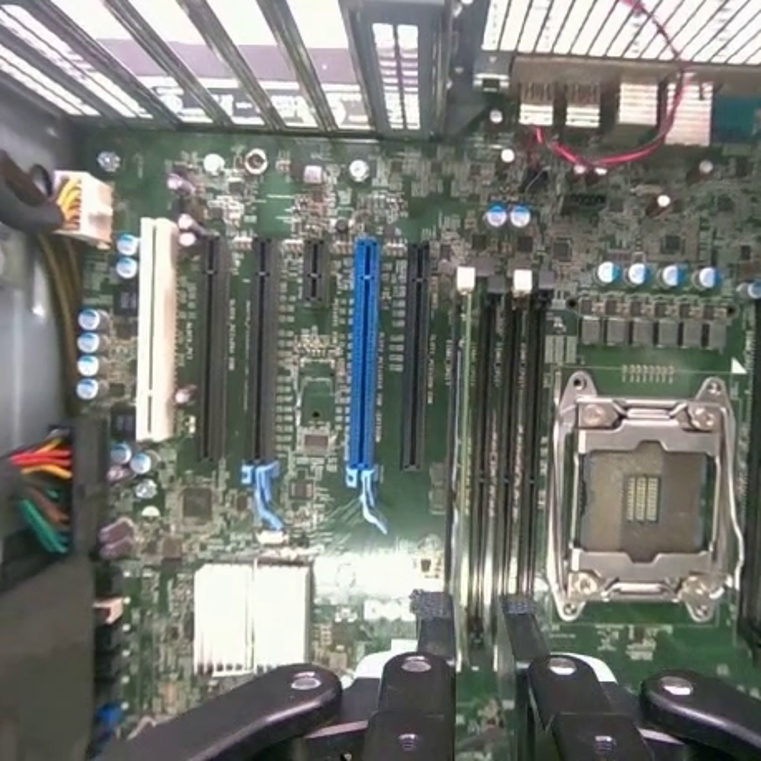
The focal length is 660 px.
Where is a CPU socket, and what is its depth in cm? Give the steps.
Pixel: (640, 486)
Edge pixels: (644, 600), (646, 398)
Apparent size = sqrt((646 - 644)^2 + (600 - 398)^2) = 202 px
Real size: about 8.4 cm
Distance from the camera = focal length * real size / apparent size = 660 * 8.4 / 202 = 27.4 cm
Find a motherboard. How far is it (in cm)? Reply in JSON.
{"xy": [475, 370], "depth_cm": 26.7}
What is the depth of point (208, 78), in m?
0.212
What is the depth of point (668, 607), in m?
0.274
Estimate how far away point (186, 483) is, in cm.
26.7
